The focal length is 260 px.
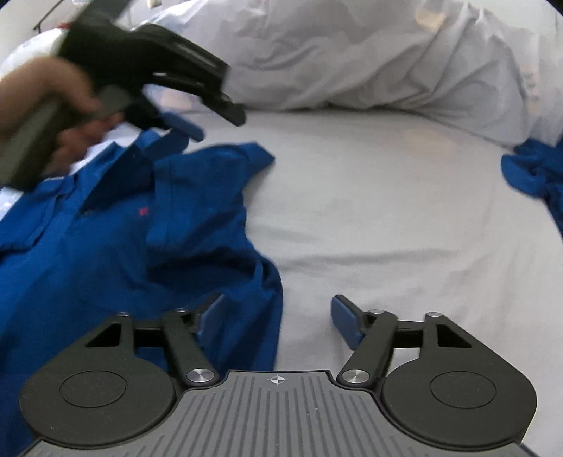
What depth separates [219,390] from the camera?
52 millimetres

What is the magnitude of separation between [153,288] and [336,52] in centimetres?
47.0

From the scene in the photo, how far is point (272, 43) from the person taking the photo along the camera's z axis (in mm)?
396

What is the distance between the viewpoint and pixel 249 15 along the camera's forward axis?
0.383 m

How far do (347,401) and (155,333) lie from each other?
66 mm

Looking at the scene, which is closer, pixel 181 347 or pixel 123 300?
pixel 181 347

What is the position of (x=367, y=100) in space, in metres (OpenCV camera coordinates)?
(0.165, -0.252, 0.426)

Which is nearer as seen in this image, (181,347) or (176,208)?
(181,347)

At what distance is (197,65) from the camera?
161mm

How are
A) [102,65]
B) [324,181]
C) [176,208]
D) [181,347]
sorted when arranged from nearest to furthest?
[181,347] → [102,65] → [176,208] → [324,181]

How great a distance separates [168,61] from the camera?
0.151 meters

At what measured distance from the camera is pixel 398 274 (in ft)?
0.598

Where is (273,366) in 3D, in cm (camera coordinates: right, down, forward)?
(-0.2, 7.5, 14.1)

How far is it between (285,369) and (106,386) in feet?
0.374

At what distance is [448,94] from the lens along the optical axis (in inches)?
14.80

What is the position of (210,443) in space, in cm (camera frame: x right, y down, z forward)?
(-1.2, 3.7, 3.6)

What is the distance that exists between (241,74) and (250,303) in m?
0.439

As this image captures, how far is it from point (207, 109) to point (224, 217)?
393 millimetres

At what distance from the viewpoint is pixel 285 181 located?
283mm

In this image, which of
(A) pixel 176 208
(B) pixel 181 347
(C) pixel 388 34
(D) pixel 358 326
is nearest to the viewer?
(B) pixel 181 347

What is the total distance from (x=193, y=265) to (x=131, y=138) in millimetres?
435

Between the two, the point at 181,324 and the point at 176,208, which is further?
the point at 176,208

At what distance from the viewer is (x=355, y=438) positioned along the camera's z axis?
0.038m
